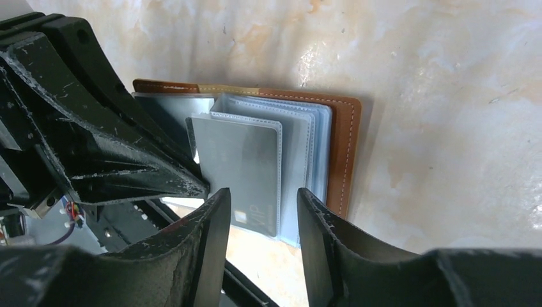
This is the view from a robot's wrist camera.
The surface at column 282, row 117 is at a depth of 5.6 inches.
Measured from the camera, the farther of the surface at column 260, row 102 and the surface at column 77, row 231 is the surface at column 77, row 231.
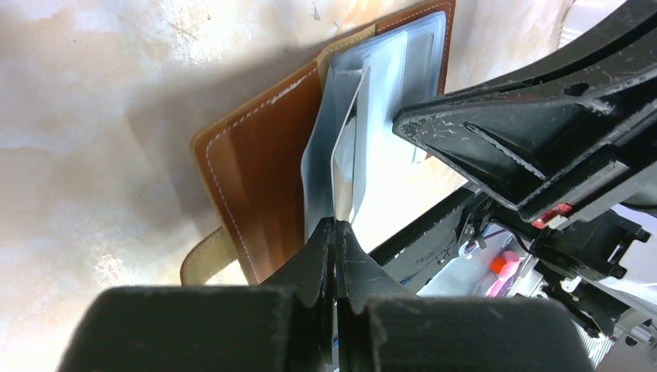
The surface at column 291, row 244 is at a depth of 6.4 inches.
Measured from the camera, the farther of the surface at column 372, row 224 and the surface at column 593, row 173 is the surface at column 372, row 224.
